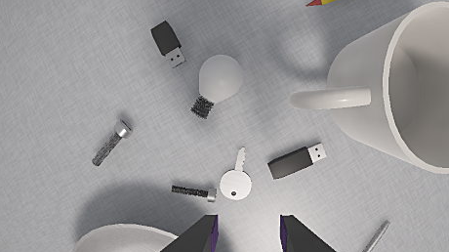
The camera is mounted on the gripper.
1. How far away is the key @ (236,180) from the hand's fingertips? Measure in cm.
The gap between the jaw tips and the key @ (236,180) is about 7.1 cm.
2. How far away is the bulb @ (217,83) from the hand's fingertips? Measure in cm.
The gap between the jaw tips and the bulb @ (217,83) is about 9.2 cm.
